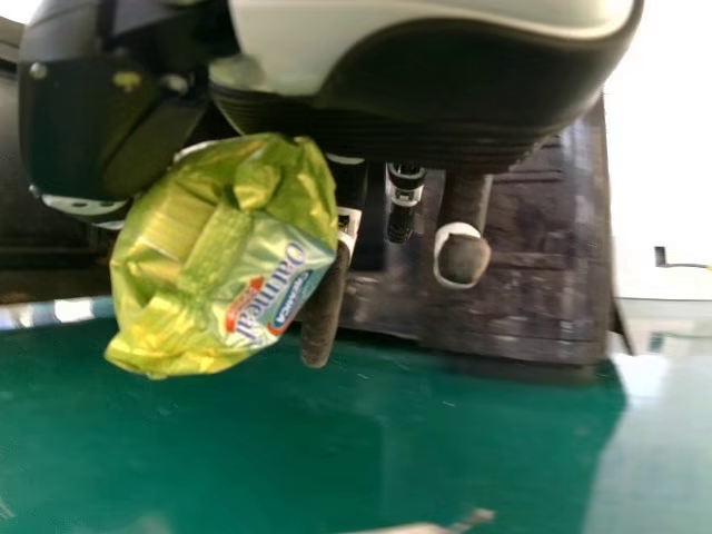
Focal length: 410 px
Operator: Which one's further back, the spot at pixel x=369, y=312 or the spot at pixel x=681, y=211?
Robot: the spot at pixel x=681, y=211
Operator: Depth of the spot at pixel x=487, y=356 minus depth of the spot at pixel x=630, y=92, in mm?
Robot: roughly -359 millimeters
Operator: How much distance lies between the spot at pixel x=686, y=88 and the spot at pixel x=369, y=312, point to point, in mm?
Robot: roughly 648 millimeters
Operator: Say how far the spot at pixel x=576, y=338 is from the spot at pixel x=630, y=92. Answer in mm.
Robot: roughly 587 millimeters
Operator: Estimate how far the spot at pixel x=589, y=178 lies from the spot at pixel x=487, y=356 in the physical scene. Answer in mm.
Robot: roughly 110 millimeters
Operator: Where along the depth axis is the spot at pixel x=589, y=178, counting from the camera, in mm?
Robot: roughly 190 millimeters
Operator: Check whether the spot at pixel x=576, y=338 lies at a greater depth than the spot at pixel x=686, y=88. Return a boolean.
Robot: false
